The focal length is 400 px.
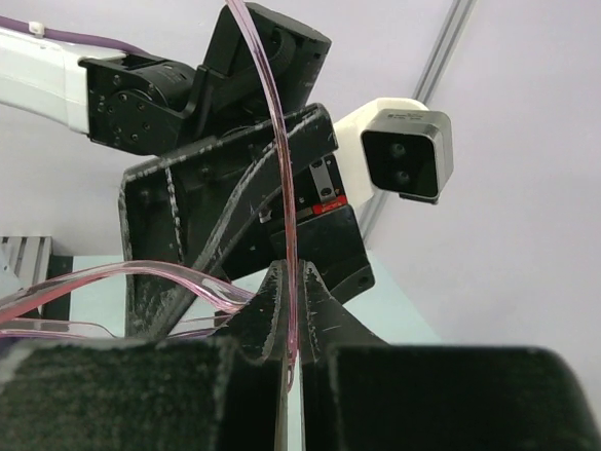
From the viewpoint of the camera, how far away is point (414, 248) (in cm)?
91.2

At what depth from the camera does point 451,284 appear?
0.819 metres

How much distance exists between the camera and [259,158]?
0.174 metres

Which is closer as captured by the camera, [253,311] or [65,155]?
[253,311]

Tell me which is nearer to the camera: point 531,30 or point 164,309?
point 164,309

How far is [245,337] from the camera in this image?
3.17 inches

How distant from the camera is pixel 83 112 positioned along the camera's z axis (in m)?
0.268

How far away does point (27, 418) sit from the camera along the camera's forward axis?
0.100ft

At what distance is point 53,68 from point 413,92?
768 millimetres

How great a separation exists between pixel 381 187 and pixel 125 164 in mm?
645

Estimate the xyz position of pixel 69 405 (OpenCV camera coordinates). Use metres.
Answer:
(-0.018, 0.014, 0.031)

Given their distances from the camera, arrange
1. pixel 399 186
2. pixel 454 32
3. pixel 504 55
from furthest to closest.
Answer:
1. pixel 454 32
2. pixel 504 55
3. pixel 399 186

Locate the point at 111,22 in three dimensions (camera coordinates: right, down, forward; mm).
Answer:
(-294, -317, 616)

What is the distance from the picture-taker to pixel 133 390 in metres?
0.032

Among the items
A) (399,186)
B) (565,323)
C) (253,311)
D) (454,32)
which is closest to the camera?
(253,311)

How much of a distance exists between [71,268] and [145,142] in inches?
23.82

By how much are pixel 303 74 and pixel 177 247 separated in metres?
0.136

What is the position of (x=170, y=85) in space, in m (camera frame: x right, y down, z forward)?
(-0.084, -0.090, 0.258)

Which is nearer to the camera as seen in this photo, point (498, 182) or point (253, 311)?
point (253, 311)

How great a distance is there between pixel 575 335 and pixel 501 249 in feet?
0.582

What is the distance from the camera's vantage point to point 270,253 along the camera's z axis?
235mm

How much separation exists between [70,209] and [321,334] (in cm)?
82.0

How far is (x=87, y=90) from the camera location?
0.856 feet
